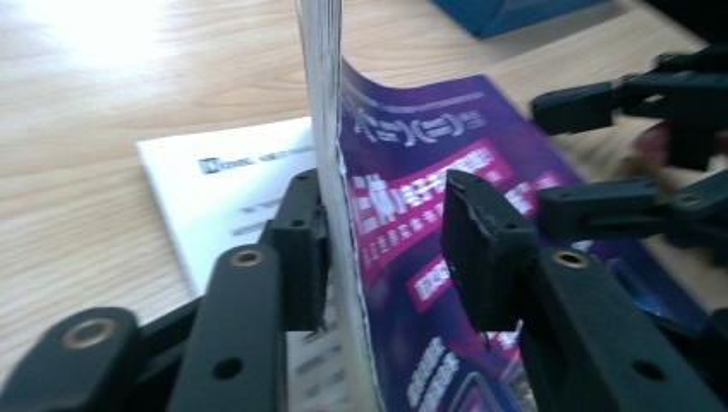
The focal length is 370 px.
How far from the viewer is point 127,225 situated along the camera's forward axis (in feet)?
0.399

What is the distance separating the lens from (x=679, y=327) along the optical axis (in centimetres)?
6.3

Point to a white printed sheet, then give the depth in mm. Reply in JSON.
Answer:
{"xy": [232, 172], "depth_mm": 143}

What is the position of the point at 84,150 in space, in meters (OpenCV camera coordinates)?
(-0.099, -0.020, 0.132)

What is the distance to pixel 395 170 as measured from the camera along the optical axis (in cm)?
15.4

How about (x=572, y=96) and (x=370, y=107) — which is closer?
(x=370, y=107)

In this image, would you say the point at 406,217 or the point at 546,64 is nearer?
the point at 406,217

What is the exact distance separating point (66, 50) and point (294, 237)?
0.495 ft

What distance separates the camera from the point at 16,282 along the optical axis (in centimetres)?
10.5

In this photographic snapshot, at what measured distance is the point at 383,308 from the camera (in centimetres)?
11.8

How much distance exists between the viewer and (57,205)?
4.68 inches

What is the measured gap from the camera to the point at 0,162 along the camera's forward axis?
121mm

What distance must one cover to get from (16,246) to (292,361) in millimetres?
89

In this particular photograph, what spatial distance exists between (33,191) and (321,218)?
4.05 inches

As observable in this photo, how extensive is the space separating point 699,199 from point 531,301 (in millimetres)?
97

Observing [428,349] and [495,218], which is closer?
[495,218]

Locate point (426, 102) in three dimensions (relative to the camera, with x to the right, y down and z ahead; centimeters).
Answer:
(3.1, -5.2, 18.5)

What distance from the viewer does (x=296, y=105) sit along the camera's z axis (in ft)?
0.566
